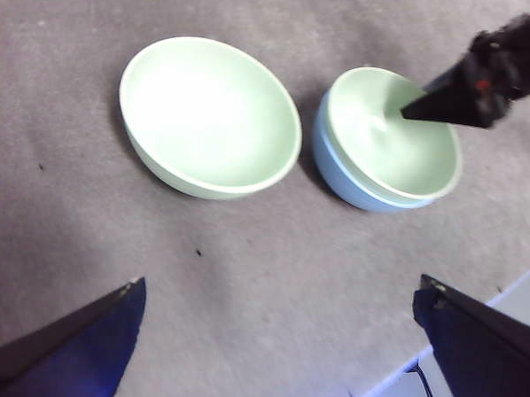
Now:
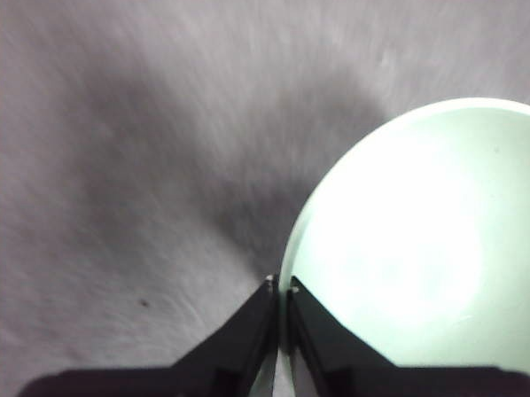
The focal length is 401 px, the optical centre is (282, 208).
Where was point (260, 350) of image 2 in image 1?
on the gripper
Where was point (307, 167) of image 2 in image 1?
[320, 100]
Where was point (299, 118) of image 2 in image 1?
[318, 77]
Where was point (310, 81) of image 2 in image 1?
[325, 63]
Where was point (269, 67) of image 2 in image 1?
[305, 50]
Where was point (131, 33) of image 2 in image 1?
[235, 8]
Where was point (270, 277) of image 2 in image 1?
on the gripper
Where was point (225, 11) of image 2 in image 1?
[284, 18]
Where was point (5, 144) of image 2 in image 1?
[159, 27]
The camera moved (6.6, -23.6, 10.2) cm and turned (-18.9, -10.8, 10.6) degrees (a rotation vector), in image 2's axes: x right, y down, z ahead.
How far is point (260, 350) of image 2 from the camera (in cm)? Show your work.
In image 1: it moves with the camera, so can't triangulate
Estimated depth ≈ 9.2 cm
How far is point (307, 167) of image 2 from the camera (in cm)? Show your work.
In image 1: (320, 100)
Lens distortion: small
With the camera's turn undone = (320, 100) rotated by (18.9, 10.8, -10.6) degrees = (373, -84)
Disparity in y = -84 - 167 = -251 px
Pixels from centre = -84 - 208 = -292 px
Depth = (focal length · move down - pixels from centre · move ahead) / disparity = (401 · (-23.6) - (-292) · 10.2) / (-251) = (-9463.6 - (-2978.4)) / (-251) = -6485.2 / (-251) = 25.8 cm
